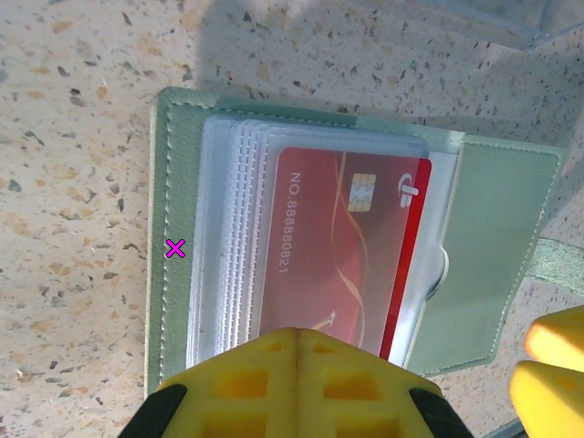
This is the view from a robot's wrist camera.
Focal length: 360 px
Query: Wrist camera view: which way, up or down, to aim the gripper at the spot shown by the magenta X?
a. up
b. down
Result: a
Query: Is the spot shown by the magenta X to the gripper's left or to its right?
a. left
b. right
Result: a
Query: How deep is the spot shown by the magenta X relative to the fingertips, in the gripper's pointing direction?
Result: 0.4 inches
